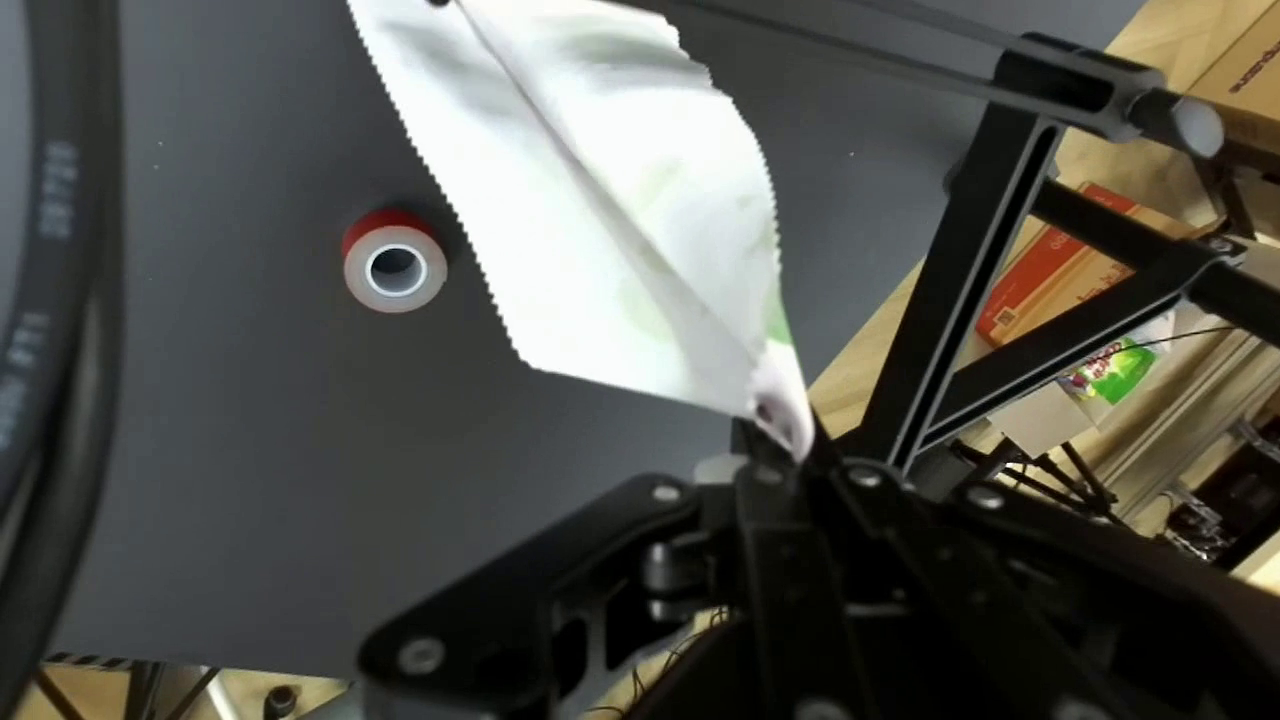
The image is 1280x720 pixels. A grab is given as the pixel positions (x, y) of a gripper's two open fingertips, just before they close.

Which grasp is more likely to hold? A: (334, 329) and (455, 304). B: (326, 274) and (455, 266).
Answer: B

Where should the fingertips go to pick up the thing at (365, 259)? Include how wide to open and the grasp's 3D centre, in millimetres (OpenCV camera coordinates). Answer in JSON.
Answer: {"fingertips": [[324, 270], [458, 241]], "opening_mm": 73, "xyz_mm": [-140, -60, 408]}

